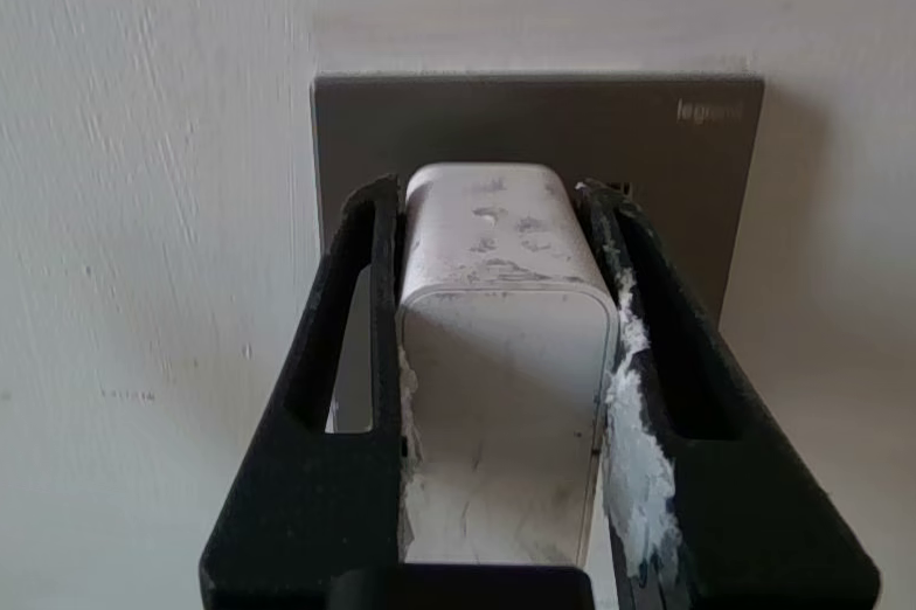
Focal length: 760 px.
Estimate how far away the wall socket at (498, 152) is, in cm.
15.1
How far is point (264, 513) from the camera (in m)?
0.069
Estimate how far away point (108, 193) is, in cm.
15.7
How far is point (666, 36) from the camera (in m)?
0.144
